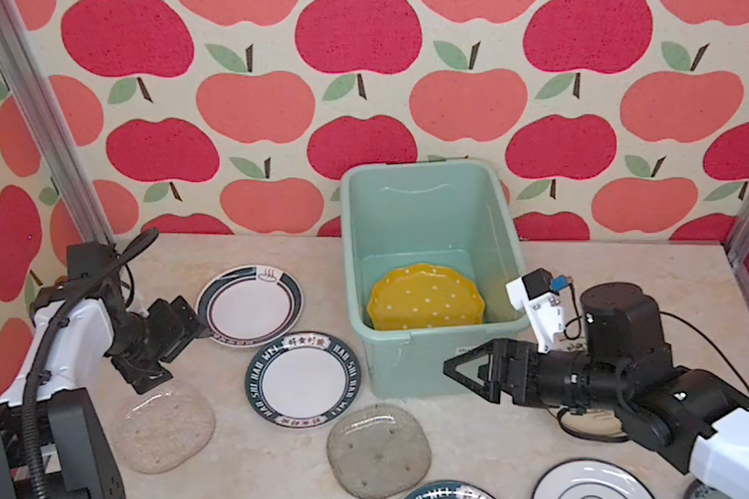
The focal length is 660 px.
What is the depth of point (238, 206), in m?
1.21
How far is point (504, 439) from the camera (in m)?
0.99
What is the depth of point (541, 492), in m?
0.91
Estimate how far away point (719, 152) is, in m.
1.12
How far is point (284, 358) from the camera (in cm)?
106.7
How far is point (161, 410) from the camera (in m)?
1.01
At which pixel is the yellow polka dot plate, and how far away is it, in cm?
(409, 298), 114.1 cm
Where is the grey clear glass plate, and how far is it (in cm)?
(377, 450), 97.4 cm
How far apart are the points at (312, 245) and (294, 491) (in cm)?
47.9
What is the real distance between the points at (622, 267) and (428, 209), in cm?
38.3
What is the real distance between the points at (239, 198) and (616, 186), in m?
0.68
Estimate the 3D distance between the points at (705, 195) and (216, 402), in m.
0.92
